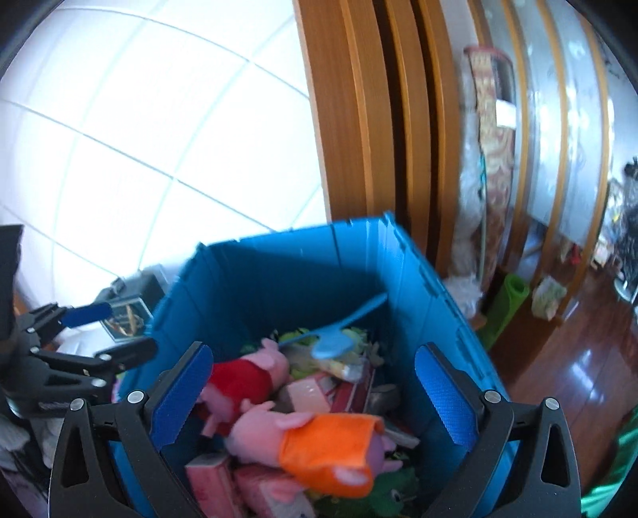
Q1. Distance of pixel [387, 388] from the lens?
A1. about 0.362m

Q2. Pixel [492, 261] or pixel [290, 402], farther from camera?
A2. pixel [492, 261]

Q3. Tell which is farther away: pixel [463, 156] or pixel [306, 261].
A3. pixel [463, 156]

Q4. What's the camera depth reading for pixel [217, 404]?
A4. about 0.271m

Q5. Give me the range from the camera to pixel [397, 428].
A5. about 0.305m

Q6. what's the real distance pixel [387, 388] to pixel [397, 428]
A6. about 0.073m

